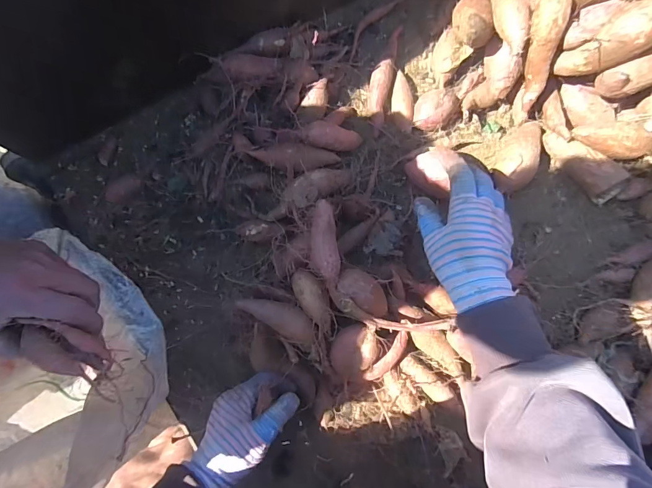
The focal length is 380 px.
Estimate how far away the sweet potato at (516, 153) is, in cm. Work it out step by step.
Endpoints: (529, 121), (507, 194)
Actual size ≈ 9.4 cm
Size in the image = √((529 - 507)² + (194 - 121)²) = 76 px
Depth = focal length · actual size / size in the image = 380 · 9.4 / 76 = 47.0 cm
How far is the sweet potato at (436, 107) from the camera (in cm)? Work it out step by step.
Endpoints: (414, 109), (459, 109)
Actual size ≈ 5.7 cm
Size in the image = 459 - 414 = 45 px
Depth = focal length · actual size / size in the image = 380 · 5.7 / 45 = 48.1 cm
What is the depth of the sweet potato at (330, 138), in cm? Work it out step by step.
Endpoints: (301, 128), (360, 145)
Actual size ≈ 7.4 cm
Size in the image = √((360 - 301)² + (145 - 128)²) = 61 px
Depth = focal length · actual size / size in the image = 380 · 7.4 / 61 = 46.1 cm
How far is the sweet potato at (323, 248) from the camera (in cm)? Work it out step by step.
Endpoints: (317, 201), (330, 286)
Actual size ≈ 9.1 cm
Size in the image = √((330 - 317)² + (286 - 201)²) = 86 px
Depth = focal length · actual size / size in the image = 380 · 9.1 / 86 = 40.2 cm
